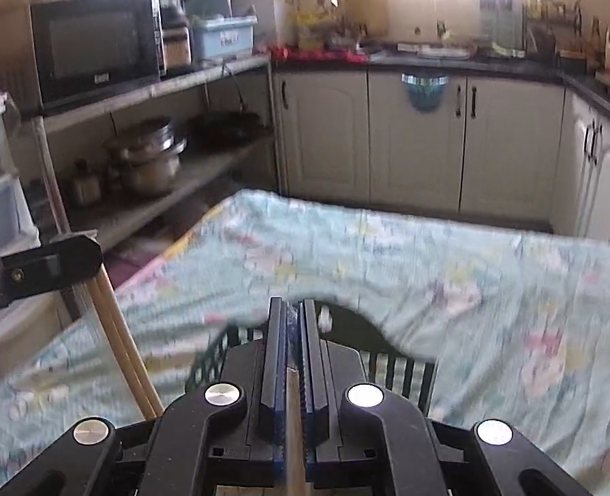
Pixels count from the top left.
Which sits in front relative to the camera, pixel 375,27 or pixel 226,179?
Pixel 226,179
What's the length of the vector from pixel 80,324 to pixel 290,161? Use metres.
1.53 m
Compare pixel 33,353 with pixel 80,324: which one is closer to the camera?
Pixel 80,324
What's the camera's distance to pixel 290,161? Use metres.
1.94 m
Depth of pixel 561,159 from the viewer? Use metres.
1.41 m
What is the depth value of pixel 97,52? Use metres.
0.88 m
